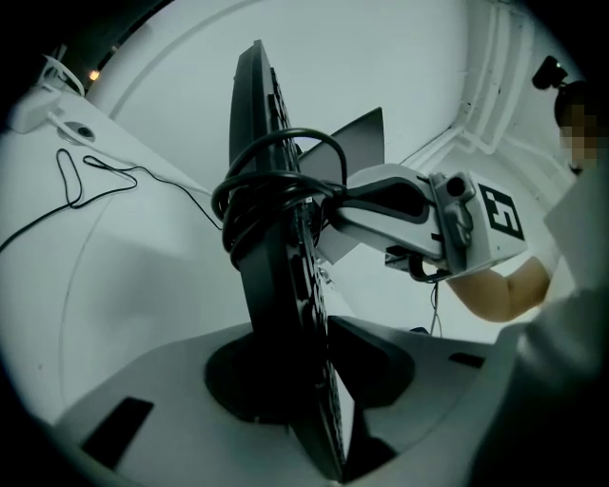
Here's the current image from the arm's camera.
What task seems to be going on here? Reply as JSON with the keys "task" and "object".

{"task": "handling a keyboard with a gripper", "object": "black keyboard"}

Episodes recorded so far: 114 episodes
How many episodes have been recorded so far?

114 episodes

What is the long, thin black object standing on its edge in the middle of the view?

It looks like a computer keyboard.

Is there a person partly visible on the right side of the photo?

Yes, part of a person can be seen on the right.

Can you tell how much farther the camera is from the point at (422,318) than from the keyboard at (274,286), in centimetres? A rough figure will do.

approx. 87 centimetres

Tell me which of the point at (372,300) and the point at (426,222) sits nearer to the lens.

the point at (426,222)

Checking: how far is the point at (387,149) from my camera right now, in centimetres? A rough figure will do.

approx. 68 centimetres

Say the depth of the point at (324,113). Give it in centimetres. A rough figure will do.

approx. 39 centimetres

